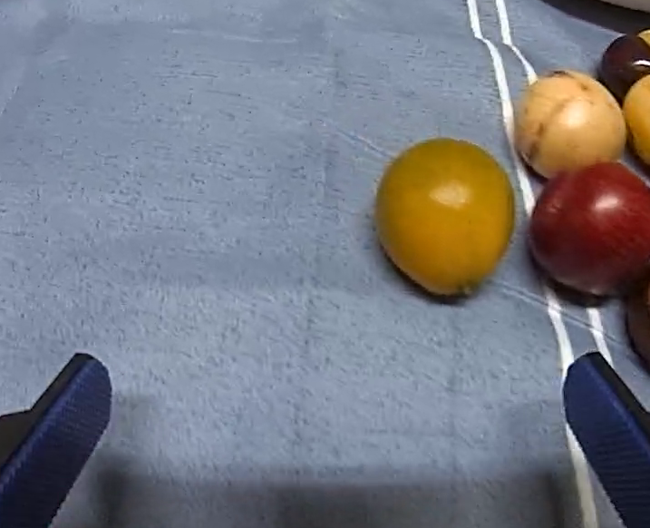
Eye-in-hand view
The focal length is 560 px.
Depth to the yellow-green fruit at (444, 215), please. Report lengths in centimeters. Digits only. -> 13.4
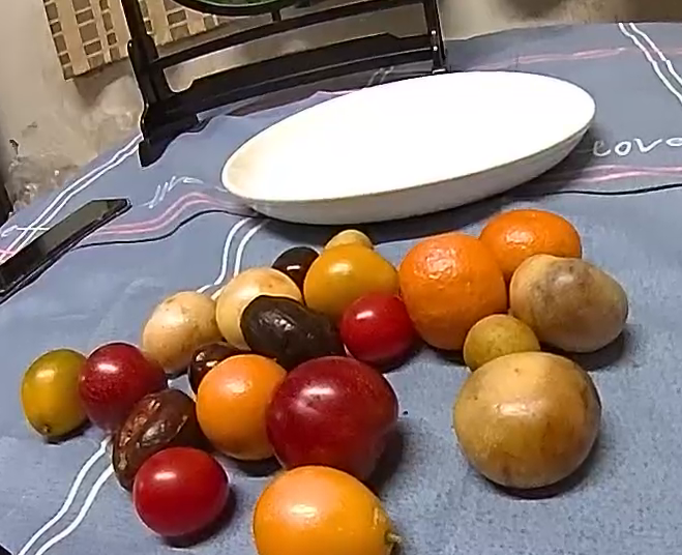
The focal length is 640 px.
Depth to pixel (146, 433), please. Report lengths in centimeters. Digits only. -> 22.2
